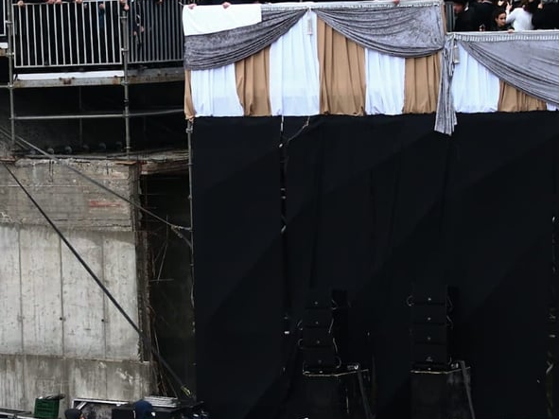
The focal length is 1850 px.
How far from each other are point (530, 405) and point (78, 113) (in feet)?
25.1

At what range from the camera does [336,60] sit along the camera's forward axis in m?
20.6

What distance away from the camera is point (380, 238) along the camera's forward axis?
20.4 metres

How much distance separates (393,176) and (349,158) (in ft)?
1.70

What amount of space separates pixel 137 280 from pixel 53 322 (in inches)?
46.6

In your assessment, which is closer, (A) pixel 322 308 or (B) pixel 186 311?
(A) pixel 322 308

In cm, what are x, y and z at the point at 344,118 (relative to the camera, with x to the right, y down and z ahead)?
(72, -100, 2055)

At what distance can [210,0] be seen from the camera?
21.4m

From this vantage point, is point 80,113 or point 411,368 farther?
point 80,113

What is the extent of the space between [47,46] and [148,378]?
4.25 meters

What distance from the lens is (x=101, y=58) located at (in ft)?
73.5

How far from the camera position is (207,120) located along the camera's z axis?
20803mm

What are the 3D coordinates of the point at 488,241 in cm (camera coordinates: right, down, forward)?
(226, 35, 2016)

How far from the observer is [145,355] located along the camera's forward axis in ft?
72.6

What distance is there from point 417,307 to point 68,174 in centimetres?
497

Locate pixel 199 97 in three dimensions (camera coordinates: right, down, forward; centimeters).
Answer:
(-91, -126, 2087)

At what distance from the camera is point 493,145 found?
20.2 meters

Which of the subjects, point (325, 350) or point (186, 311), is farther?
point (186, 311)

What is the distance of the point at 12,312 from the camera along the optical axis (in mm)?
22464

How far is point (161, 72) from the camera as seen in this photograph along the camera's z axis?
74.6 feet

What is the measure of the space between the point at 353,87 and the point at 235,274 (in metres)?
2.46
